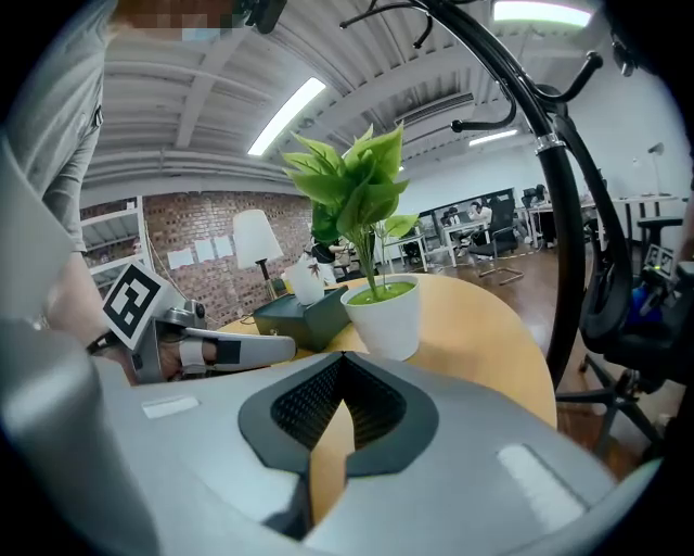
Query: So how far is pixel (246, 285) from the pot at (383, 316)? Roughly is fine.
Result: The real-world distance between pixel (246, 285) and the pot at (383, 316) is approximately 2.6 m.
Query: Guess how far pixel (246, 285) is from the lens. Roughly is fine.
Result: Pixel (246, 285) has a depth from the camera of 2.3 m.
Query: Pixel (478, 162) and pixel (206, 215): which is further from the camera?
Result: Comparing how far pixel (478, 162) and pixel (206, 215) are from the camera, the farther is pixel (478, 162).
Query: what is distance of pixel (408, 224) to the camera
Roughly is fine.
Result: The image puts pixel (408, 224) at a depth of 0.2 m.
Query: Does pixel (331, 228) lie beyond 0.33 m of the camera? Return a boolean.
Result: false
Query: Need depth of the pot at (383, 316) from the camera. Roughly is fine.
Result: The pot at (383, 316) has a depth from the camera of 0.2 m.
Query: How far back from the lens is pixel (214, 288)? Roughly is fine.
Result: The estimated depth of pixel (214, 288) from the camera is 1.9 m.
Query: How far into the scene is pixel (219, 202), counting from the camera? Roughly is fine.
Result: In this image, the depth of pixel (219, 202) is roughly 2.1 m.
